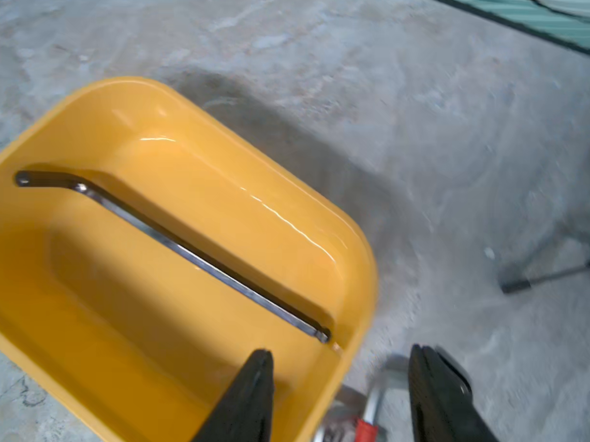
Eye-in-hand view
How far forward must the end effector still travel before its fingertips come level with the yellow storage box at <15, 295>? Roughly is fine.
I'd say 9 centimeters.
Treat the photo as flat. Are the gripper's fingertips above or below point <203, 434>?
In the photo, the gripper's fingertips are above point <203, 434>.
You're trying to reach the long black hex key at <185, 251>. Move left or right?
left
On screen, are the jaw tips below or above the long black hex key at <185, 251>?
The jaw tips appear below the long black hex key at <185, 251> in the image.
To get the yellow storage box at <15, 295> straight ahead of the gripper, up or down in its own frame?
You'd move down.
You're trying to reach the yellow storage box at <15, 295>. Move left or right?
Going by the photo, left.
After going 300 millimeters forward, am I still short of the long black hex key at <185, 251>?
No.
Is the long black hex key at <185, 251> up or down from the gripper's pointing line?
Move the gripper down.
